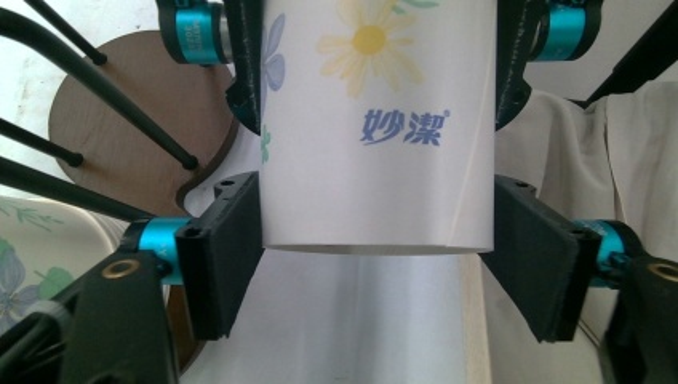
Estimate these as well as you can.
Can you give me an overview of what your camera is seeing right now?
A white paper cup printed with flowers and blue Chinese characters is held between black gripper fingers with teal fittings. Below it is a pale surface, with a round brown wooden piece and dark metal rods at the upper left and beige fabric on the right. Part of another pale item with a leaf and flower pattern shows at the left edge.
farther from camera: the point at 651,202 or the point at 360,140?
the point at 651,202
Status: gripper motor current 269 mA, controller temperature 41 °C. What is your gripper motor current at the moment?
My gripper motor current is 269 mA.
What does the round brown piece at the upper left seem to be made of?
It seems to be made of wood.
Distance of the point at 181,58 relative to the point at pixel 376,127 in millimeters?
58 millimetres
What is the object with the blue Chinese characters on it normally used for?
Holding drinks.
